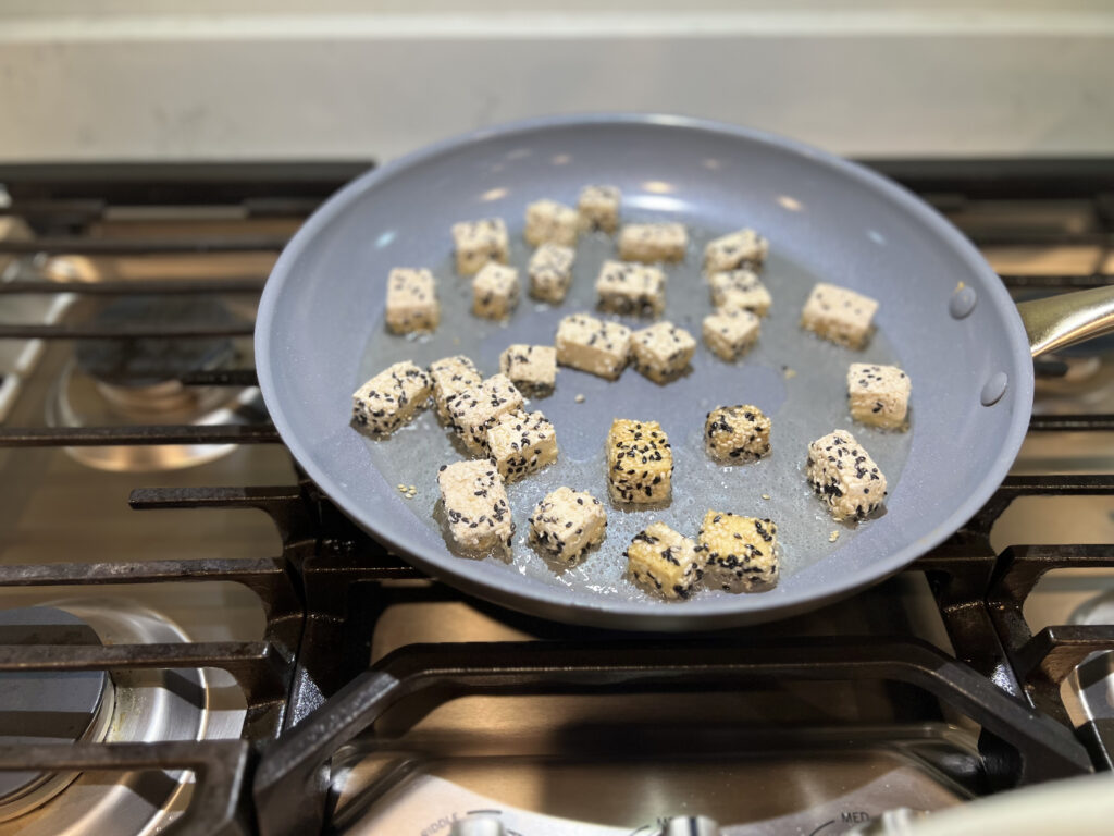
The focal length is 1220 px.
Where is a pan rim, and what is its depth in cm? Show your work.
Position in the image: (650, 609)
Edge pixels: (260, 369), (1023, 430)
Size in the image = √((1023 - 260)² + (430 - 369)²) = 765 px
Physical size ≈ 26.0 cm
Distance = focal length · physical size / size in the image = 1220 · 26.0 / 765 = 41.5 cm
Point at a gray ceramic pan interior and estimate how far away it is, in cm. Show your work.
Position in the image: (774, 378)
Edge pixels: (261, 322), (1029, 389)
Size in the image = √((1029 - 261)² + (389 - 322)²) = 771 px
Physical size ≈ 31.9 cm
Distance = focal length · physical size / size in the image = 1220 · 31.9 / 771 = 50.5 cm
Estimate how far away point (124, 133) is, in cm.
61.5
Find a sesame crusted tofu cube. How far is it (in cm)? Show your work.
Position in the image: (475, 506)
Edge pixels: (458, 462), (493, 548)
Size in the image = √((493 - 458)² + (548 - 462)²) = 93 px
Physical size ≈ 3.3 cm
Distance = focal length · physical size / size in the image = 1220 · 3.3 / 93 = 43.3 cm
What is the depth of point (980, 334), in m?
0.494
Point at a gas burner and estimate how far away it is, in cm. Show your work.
Position in the image: (151, 384)
Edge pixels: (47, 416), (236, 358)
Size in the image = √((236 - 47)² + (416 - 358)²) = 198 px
Physical size ≈ 8.3 cm
Distance = focal length · physical size / size in the image = 1220 · 8.3 / 198 = 51.1 cm
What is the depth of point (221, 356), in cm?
52.3
